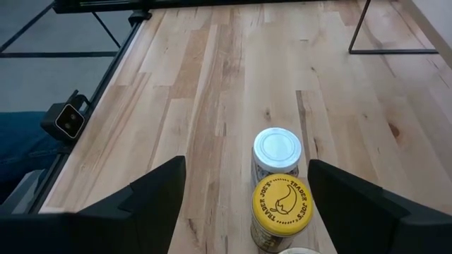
> Discarding the one that sits higher in the picture, which of the white-capped jar located at x=277, y=152 or the yellow-topped jar located at x=282, y=201 is kept?
the yellow-topped jar
> A caption banner slides in from one edge of the photo. From which edge, bottom or top, must it come to cover the white-capped jar located at x=277, y=152 before the yellow-topped jar located at x=282, y=201?
top
